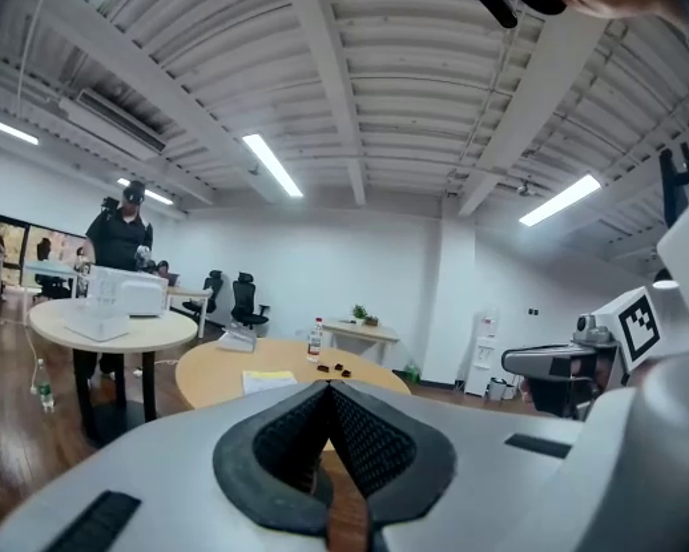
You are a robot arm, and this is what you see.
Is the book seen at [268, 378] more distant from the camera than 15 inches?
Yep.
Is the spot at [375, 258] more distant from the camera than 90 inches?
Yep.
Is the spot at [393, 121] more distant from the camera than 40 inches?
Yep.
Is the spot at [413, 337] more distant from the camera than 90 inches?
Yep.
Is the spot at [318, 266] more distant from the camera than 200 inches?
Nope.
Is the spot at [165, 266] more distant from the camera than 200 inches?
Nope.
